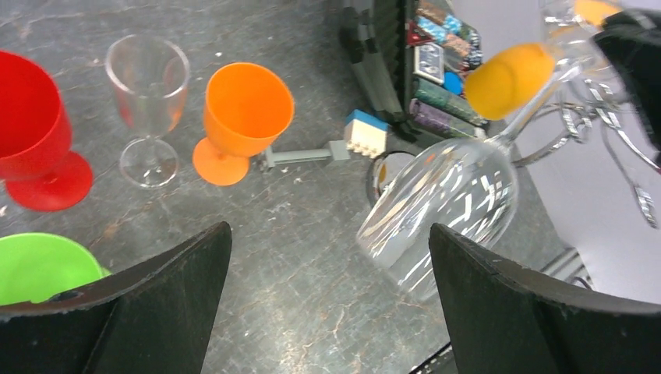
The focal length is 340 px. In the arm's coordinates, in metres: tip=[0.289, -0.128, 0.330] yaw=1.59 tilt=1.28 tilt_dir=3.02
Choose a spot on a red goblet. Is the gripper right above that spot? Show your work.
Red goblet: at (44, 171)
Spot straight below the gripper: (221, 285)
Error right in the picture ≈ -0.166 m
Error up in the picture ≈ 0.074 m
Picture right, in the arm's axes = (cos(yaw), sin(yaw)) = (cos(1.59), sin(1.59)) = (-0.019, 1.000)
Picture up, in the arm's axes = (-sin(yaw), cos(yaw)) = (-1.000, -0.019)
Move = error right · picture right + error up · picture up = -0.166 · (-0.019, 1.000) + 0.074 · (-1.000, -0.019) = (-0.071, -0.167) m
Goal = tip + move = (0.289, -0.128) + (-0.071, -0.167) = (0.218, -0.295) m
Length of the move = √((-0.071)² + (-0.167)²) = 0.181 m
Lined up (within 0.02 m)? 0.181 ≥ 0.02, so no
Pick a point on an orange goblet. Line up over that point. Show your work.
Orange goblet: at (249, 105)
Spot straight below the gripper: (221, 285)
Error right in the picture ≈ -0.008 m (as if seen from straight overhead; perspective puts the point's pixel right of the landing spot)
Error up in the picture ≈ 0.185 m
Picture right, in the arm's axes = (cos(yaw), sin(yaw)) = (cos(1.59), sin(1.59)) = (-0.019, 1.000)
Picture up, in the arm's axes = (-sin(yaw), cos(yaw)) = (-1.000, -0.019)
Move = error right · picture right + error up · picture up = -0.008 · (-0.019, 1.000) + 0.185 · (-1.000, -0.019) = (-0.185, -0.012) m
Goal = tip + move = (0.289, -0.128) + (-0.185, -0.012) = (0.104, -0.140) m
Length of the move = √((-0.185)² + (-0.012)²) = 0.185 m
Lined up before moving (within 0.02 m)? 0.185 ≥ 0.02, so no
